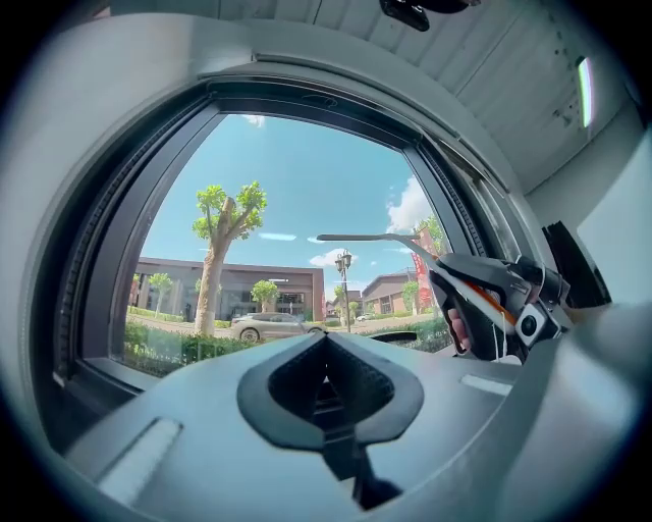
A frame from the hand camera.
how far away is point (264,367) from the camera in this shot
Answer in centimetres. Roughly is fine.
6 cm
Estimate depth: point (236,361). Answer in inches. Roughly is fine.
2 in
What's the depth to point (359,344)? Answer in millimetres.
82 mm
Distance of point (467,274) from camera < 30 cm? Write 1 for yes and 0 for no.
1
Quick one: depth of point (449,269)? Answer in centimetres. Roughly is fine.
13 cm
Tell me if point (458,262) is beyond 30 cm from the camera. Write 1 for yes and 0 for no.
0
